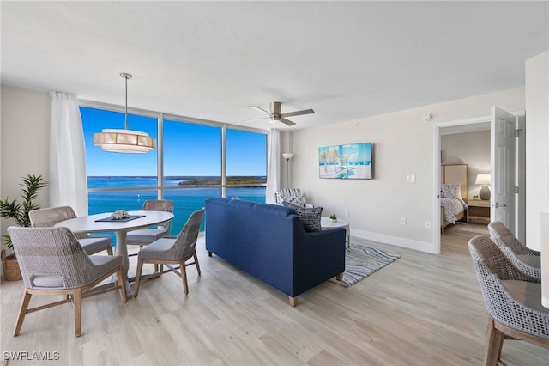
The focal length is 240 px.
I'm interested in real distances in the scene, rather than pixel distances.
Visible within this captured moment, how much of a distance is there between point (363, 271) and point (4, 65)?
15.1ft

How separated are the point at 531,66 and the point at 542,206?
135 cm

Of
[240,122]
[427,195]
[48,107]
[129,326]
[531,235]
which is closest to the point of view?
[129,326]

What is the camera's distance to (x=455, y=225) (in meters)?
5.94

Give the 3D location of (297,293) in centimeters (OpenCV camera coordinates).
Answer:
(22, 105, 227)

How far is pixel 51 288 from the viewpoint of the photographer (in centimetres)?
183

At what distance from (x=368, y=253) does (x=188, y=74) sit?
3.56 metres

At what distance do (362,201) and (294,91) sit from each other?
2.72 meters

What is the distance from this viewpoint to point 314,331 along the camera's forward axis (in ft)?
6.33

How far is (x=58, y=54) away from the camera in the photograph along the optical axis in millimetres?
2230

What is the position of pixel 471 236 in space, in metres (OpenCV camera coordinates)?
(3.95, 1.08, 4.80)

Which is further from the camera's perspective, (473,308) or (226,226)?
(226,226)

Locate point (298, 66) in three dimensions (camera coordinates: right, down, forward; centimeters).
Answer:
(25, -121, 249)

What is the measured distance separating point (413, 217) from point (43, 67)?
5371 mm

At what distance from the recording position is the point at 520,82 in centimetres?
287

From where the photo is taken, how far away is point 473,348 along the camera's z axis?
172 centimetres

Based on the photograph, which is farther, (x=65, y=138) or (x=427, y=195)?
(x=427, y=195)

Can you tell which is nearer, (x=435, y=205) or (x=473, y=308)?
(x=473, y=308)

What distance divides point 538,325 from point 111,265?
113 inches

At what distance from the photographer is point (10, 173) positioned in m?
3.03

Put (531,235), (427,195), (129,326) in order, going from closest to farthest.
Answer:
1. (129,326)
2. (531,235)
3. (427,195)

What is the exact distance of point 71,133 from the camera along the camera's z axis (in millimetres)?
3332

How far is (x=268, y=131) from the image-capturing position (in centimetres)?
587
